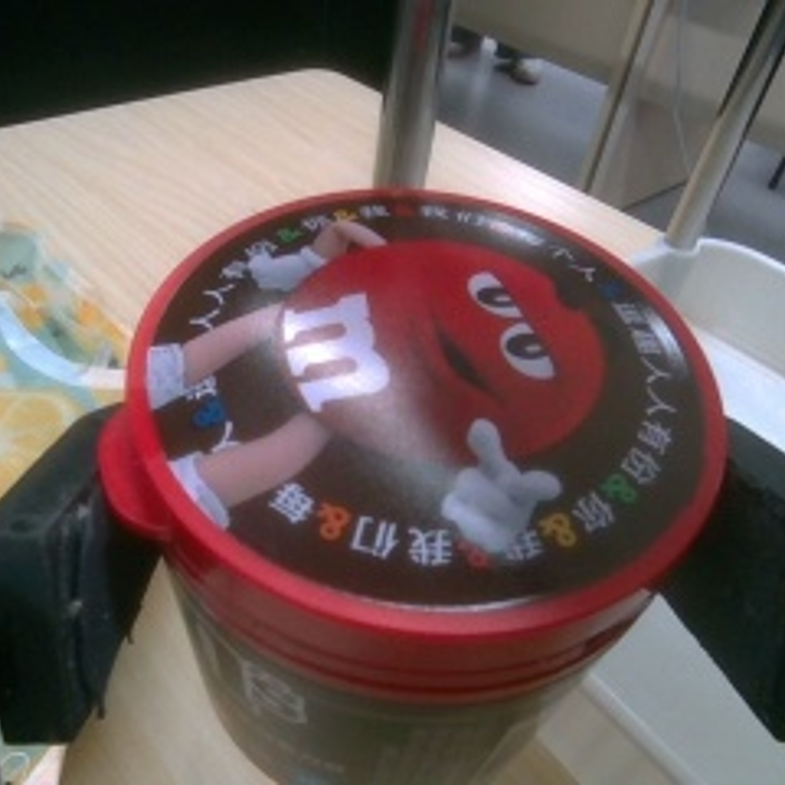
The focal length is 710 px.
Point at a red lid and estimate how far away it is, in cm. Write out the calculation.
Location: (413, 449)
Endpoints: (142, 330), (686, 547)
Span in the image = sqrt((686 - 142)^2 + (547 - 330)^2) = 586 px
True span ≈ 6.1 cm
Depth = focal length * true span / span in the image = 710 * 6.1 / 586 = 7.4 cm
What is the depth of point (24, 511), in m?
0.069
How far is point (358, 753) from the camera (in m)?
0.079
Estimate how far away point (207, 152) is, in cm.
48.6
